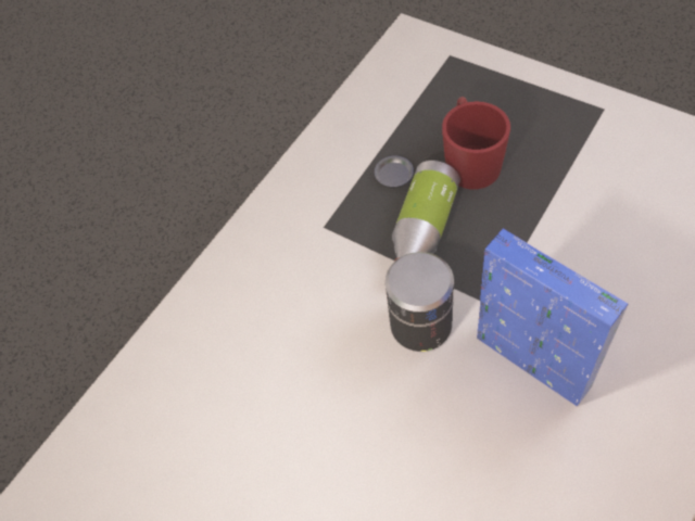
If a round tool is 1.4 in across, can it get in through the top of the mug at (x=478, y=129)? yep
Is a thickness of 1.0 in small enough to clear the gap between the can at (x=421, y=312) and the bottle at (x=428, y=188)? nope
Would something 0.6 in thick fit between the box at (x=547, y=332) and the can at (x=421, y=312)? yep
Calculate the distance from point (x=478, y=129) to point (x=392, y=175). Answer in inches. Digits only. 5.1
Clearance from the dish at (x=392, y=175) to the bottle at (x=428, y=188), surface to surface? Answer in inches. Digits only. 0.6
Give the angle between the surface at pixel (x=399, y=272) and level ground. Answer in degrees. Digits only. 0
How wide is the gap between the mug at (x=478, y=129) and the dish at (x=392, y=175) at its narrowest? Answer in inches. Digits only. 1.7
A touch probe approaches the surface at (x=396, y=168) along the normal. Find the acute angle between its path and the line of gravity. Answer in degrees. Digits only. 1
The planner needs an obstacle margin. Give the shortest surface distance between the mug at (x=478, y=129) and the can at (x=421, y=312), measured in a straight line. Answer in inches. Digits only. 6.6
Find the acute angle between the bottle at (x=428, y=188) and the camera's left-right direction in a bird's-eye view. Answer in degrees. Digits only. 71
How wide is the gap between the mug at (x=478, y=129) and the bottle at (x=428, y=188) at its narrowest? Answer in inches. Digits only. 0.3
